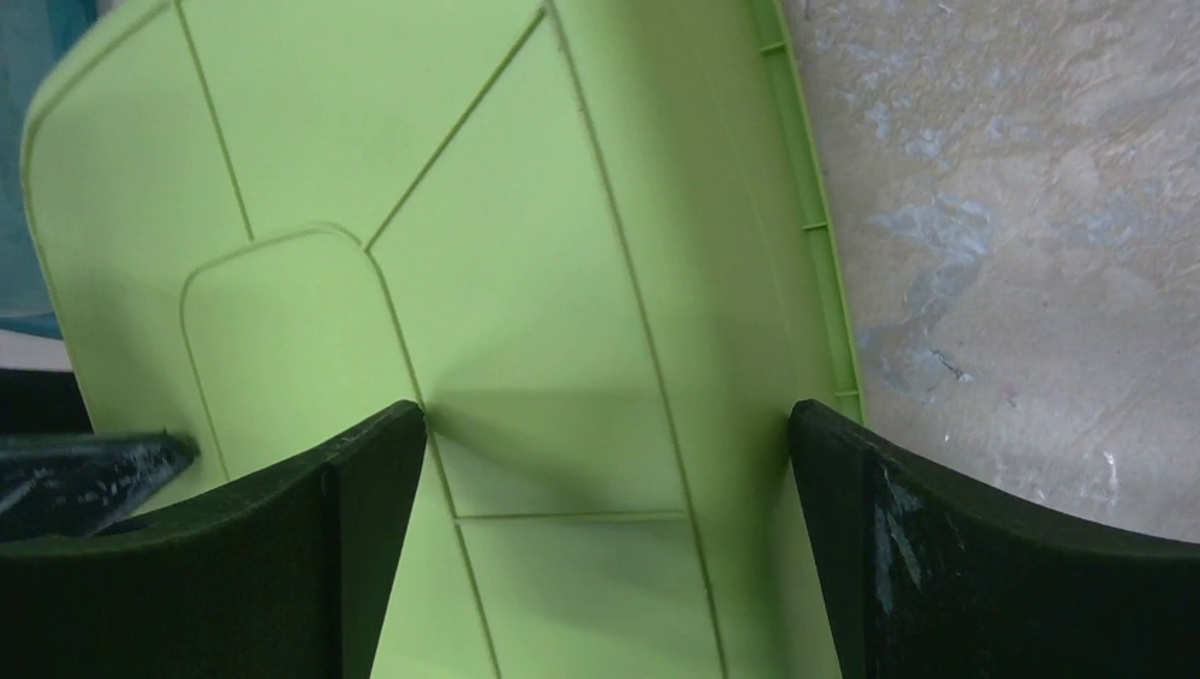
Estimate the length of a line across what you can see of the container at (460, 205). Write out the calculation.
Real size ≈ 26.3 cm
Edges: (65, 339), (848, 339)
Size in pixels = 848 - 65 = 783 px
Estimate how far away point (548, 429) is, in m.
0.14
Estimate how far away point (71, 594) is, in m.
0.05
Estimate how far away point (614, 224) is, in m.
0.12
